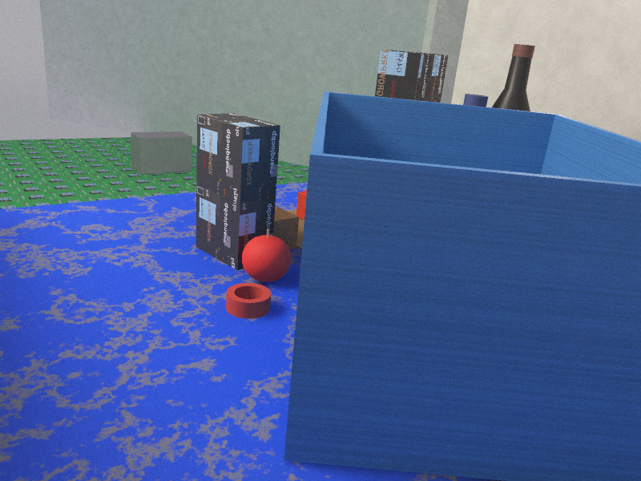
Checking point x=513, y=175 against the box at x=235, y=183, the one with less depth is point x=513, y=175.
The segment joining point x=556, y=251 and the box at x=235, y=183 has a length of 41.5 cm.
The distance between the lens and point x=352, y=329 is 34.1 cm.
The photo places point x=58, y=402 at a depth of 41.8 cm.
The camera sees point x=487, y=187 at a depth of 30.6 cm.
